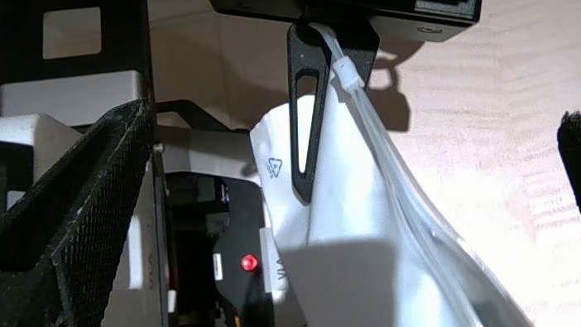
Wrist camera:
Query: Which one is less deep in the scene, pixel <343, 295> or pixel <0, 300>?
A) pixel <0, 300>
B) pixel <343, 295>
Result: A
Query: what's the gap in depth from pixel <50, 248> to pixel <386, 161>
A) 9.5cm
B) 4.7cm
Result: A
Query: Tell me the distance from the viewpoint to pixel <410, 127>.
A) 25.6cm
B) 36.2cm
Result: B
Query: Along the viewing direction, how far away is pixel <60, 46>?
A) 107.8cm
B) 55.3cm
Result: B
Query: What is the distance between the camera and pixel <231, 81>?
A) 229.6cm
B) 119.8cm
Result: B
